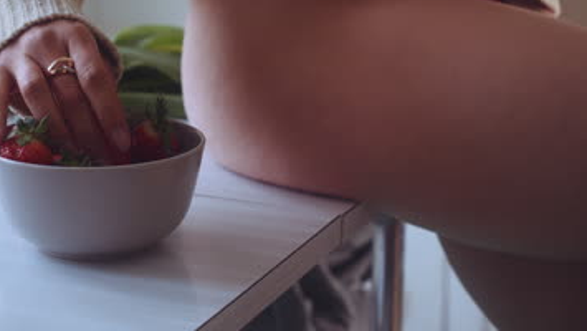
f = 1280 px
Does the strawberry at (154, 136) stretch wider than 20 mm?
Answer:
yes
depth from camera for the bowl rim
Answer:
760 mm
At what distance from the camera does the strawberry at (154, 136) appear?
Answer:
808 mm
